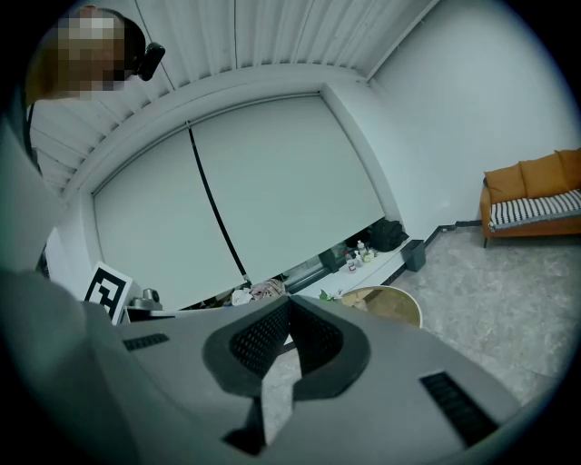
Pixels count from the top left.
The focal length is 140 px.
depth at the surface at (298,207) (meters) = 1.31
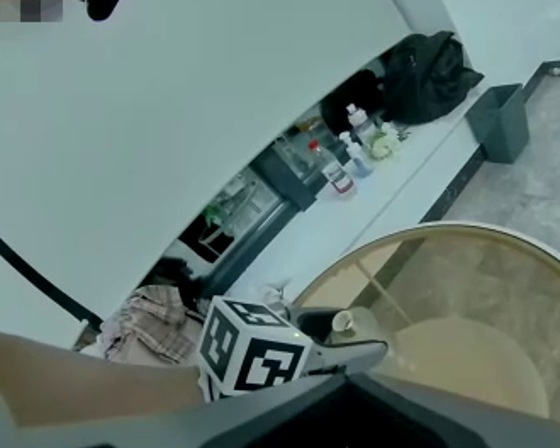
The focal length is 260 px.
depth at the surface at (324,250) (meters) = 0.80
